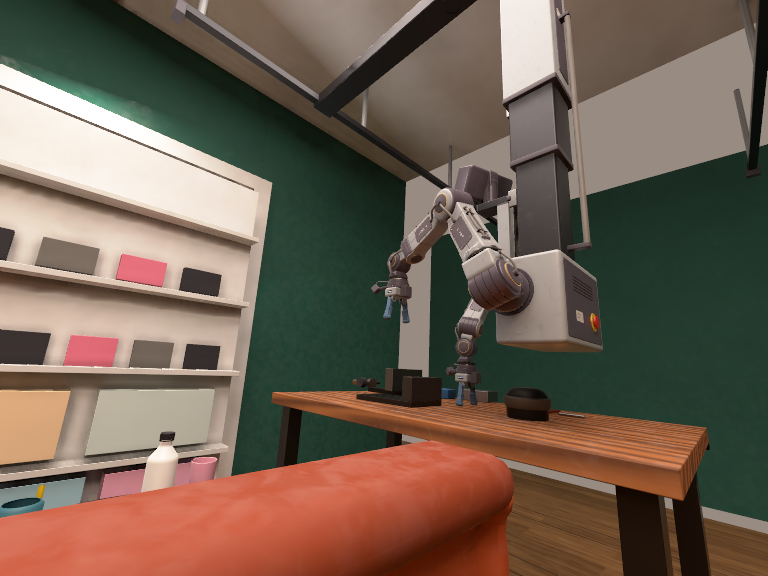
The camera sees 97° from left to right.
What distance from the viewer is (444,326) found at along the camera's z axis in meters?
4.72

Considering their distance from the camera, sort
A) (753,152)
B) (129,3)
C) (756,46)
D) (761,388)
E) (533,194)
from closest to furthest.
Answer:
(533,194) < (756,46) < (129,3) < (753,152) < (761,388)

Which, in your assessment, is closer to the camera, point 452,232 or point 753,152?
point 452,232

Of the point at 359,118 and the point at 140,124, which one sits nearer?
the point at 140,124

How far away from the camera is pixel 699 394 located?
2792 mm

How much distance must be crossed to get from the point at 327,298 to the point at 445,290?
250.5 cm

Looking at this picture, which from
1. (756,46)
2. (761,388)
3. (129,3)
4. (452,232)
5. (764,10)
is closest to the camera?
(452,232)

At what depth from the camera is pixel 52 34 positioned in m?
1.71

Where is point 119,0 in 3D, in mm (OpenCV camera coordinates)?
(-1500, -1630, 1914)

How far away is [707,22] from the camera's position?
1.86 meters

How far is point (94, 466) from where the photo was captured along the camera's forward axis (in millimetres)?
1344

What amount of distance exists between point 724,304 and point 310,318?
11.110ft

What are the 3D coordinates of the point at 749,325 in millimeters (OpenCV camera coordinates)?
(2891, 297, 2670)

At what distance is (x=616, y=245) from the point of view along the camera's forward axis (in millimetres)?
3429

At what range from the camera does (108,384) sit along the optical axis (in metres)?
1.48

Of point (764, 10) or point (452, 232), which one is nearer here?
point (452, 232)

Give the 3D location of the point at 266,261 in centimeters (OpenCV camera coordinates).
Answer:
(-82.8, -18.7, 237.8)

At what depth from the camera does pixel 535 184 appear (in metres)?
0.91

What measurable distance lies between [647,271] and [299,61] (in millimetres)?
3482

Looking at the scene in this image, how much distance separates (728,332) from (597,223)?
1.45 m

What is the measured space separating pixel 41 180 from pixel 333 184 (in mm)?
1864

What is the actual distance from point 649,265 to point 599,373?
44.61 inches

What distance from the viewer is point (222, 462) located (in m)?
1.96
